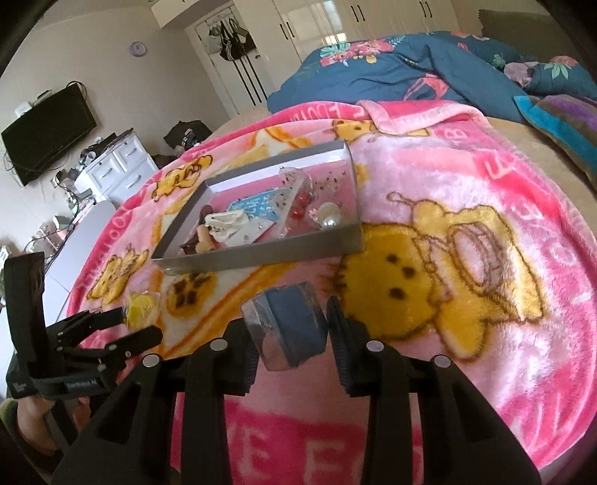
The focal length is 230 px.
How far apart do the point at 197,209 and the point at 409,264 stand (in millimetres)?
386

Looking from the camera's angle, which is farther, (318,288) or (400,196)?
(400,196)

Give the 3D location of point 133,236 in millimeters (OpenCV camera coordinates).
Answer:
(-429, -22, 489)

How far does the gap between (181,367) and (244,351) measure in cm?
2.4

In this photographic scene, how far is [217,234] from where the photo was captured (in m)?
0.324

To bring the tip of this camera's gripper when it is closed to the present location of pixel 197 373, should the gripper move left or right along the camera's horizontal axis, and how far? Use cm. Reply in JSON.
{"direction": "left", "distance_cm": 3.2}

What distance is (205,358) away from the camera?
65 millimetres

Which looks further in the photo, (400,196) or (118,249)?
(118,249)

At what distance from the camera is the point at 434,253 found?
7.51 inches

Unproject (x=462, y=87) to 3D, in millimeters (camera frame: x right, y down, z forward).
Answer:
(408, -389, 350)

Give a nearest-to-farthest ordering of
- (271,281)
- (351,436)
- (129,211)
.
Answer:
(351,436)
(271,281)
(129,211)

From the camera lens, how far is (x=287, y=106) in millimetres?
617

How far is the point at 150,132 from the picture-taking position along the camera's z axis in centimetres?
172.0

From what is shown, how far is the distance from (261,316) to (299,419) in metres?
0.111

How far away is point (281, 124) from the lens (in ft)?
1.828

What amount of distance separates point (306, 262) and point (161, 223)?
394mm

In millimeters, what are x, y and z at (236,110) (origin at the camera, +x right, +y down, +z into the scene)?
(-930, -2077, 3023)

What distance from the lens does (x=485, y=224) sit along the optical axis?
0.600 feet

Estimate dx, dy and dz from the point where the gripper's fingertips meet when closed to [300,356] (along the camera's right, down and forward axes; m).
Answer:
(0.001, 0.008, -0.044)

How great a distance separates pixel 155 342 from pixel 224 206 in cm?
29.7

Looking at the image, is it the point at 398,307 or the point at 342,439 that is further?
the point at 398,307

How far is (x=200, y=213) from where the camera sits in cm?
38.7

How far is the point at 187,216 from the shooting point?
396mm

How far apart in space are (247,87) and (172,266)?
340.4 centimetres

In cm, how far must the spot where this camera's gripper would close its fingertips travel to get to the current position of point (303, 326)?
4.1

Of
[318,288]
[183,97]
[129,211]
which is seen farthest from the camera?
[183,97]

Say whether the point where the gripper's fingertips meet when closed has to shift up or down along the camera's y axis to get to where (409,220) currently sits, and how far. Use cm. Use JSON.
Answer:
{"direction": "up", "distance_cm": 6.4}
